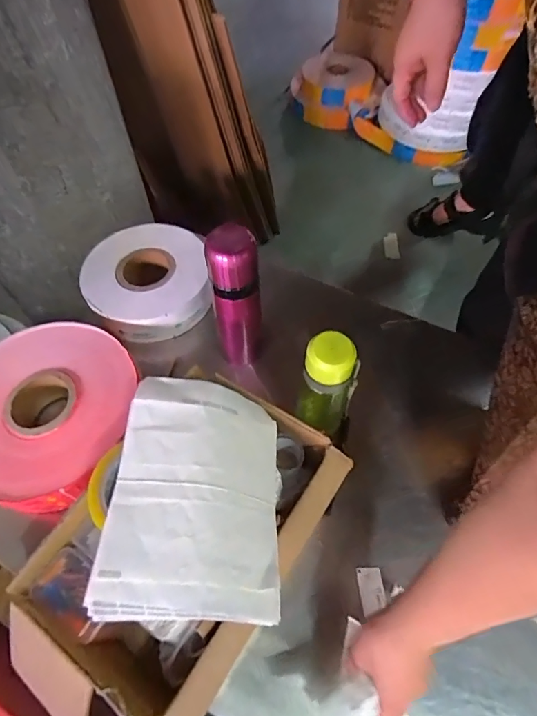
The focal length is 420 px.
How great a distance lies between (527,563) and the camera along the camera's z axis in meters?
0.277

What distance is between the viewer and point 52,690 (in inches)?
16.24

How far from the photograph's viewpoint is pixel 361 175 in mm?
1517

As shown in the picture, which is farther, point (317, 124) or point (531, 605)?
point (317, 124)

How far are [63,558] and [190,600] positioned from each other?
169 mm

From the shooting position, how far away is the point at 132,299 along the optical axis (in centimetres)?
65.4

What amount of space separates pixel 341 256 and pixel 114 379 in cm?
98.4

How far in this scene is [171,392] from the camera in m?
0.453

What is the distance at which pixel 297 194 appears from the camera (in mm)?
1457

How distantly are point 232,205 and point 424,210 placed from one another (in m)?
0.553

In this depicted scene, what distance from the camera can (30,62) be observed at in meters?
0.639

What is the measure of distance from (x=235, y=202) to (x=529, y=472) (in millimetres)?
1109

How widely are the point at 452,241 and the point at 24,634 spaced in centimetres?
140.0

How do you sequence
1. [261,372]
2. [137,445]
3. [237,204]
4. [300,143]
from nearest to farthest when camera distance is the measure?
1. [137,445]
2. [261,372]
3. [237,204]
4. [300,143]

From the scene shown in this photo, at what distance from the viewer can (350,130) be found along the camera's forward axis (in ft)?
5.313

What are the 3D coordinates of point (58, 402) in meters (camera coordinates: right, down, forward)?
(-0.323, 0.068, 0.642)

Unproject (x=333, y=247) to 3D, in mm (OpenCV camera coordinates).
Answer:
(215, -368, 1389)

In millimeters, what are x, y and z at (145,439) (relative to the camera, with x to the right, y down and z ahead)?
(-125, 83, 426)

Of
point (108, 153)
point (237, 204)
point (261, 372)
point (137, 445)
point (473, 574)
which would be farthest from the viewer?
point (237, 204)

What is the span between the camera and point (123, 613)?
1.118 ft

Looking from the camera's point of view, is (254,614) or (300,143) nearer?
(254,614)

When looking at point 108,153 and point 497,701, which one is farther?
point 108,153

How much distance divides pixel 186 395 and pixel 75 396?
0.720 feet
